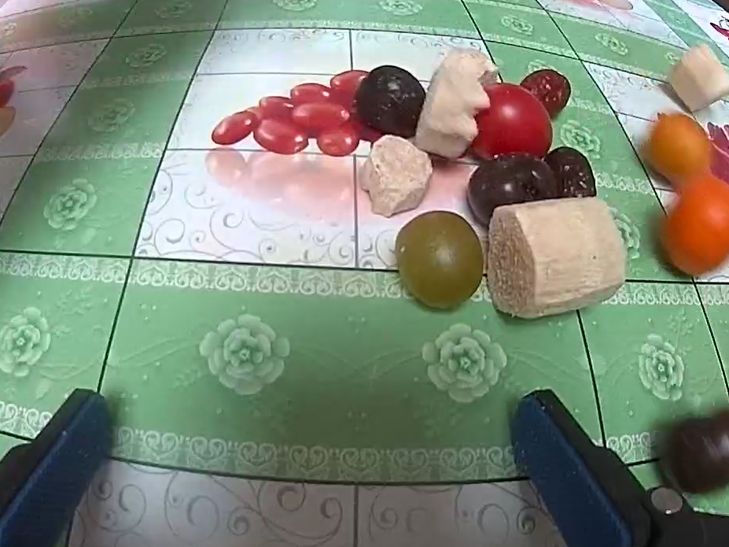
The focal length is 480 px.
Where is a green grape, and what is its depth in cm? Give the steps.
Location: (439, 258)
Edges: (428, 212), (452, 309)
Span in pixels = √((452 − 428)² + (309 − 212)²) = 100 px
Real span ≈ 2.6 cm
Depth = focal length × real span / span in pixels = 480 × 2.6 / 100 = 12.5 cm
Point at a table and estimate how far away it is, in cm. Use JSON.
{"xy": [241, 296], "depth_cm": 13.3}
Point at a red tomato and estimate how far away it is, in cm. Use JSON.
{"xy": [512, 123], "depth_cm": 14.3}
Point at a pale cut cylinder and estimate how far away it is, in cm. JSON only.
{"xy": [555, 256], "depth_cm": 10.7}
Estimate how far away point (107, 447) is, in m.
0.10
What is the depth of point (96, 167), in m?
0.16
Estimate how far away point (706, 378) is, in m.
0.11
